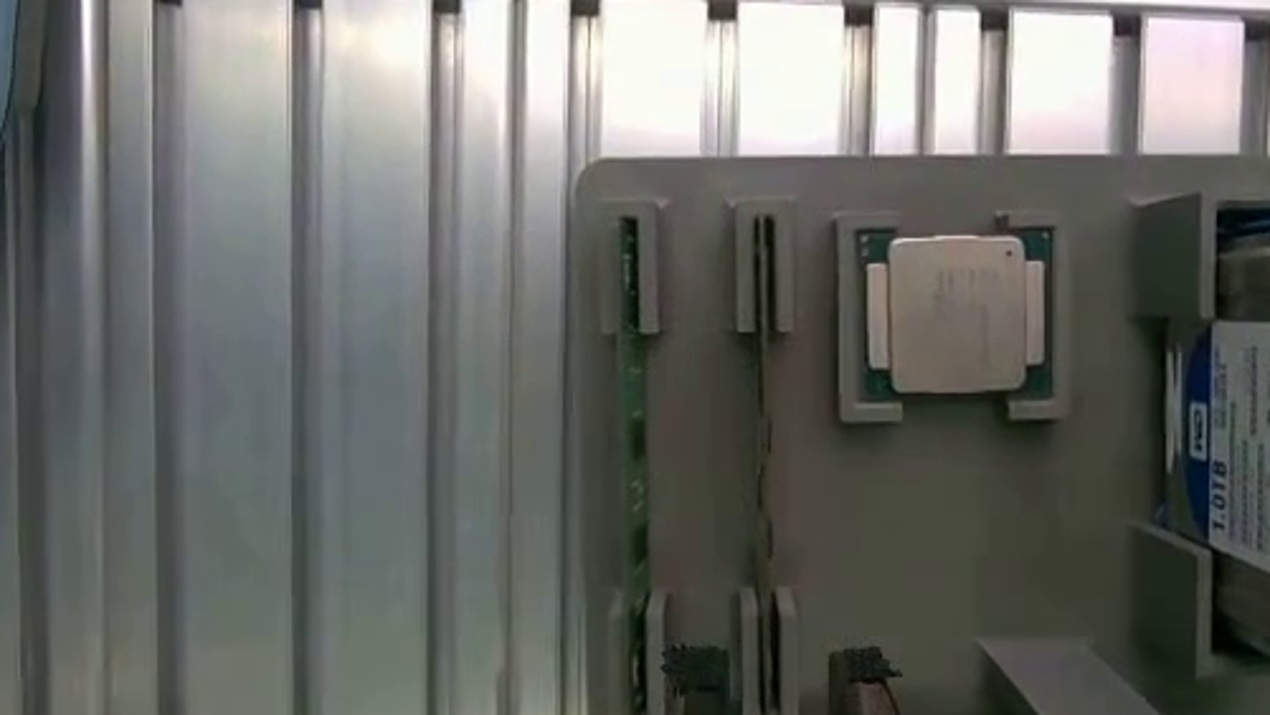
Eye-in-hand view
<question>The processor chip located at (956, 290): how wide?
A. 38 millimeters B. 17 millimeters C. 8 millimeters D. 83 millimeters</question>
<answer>A. 38 millimeters</answer>
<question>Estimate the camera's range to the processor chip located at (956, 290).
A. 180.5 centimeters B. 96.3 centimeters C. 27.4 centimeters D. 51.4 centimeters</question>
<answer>C. 27.4 centimeters</answer>
